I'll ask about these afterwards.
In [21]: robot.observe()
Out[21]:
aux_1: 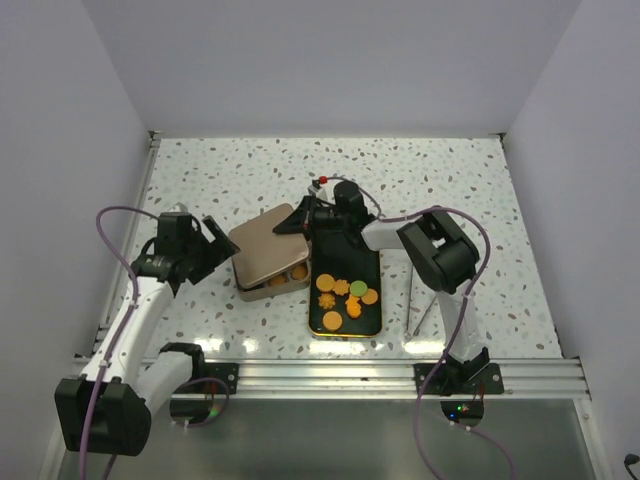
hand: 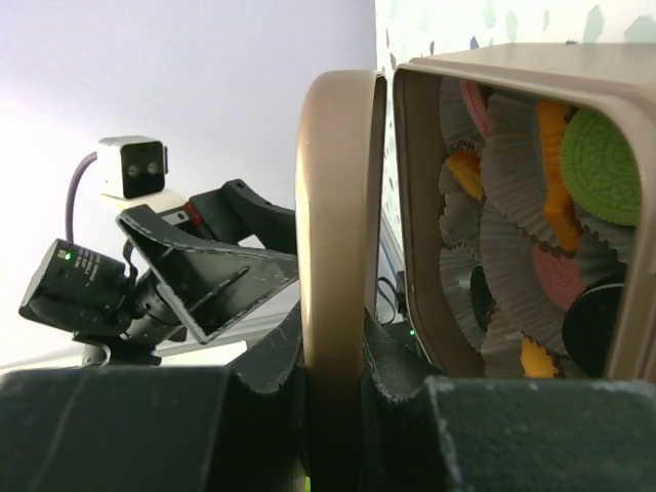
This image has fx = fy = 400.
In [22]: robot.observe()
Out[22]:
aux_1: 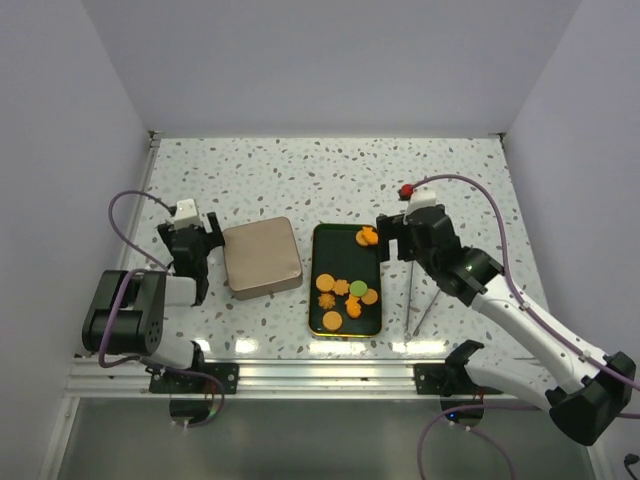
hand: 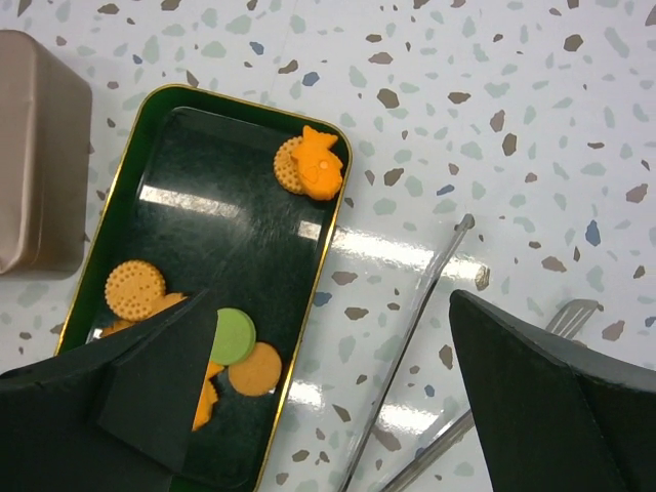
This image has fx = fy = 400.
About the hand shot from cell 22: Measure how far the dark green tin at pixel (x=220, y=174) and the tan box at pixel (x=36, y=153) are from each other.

Looks like 0.131 m.

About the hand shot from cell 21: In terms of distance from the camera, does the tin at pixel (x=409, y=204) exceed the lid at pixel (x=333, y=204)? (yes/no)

Yes.

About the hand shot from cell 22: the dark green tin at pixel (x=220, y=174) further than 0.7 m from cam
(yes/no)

No.

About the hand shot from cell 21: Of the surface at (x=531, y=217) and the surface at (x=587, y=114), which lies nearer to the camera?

The surface at (x=587, y=114), it seems.

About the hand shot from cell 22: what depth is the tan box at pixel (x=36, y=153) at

0.289 m from the camera.

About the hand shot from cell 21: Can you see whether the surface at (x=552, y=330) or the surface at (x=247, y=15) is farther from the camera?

The surface at (x=247, y=15), by depth.

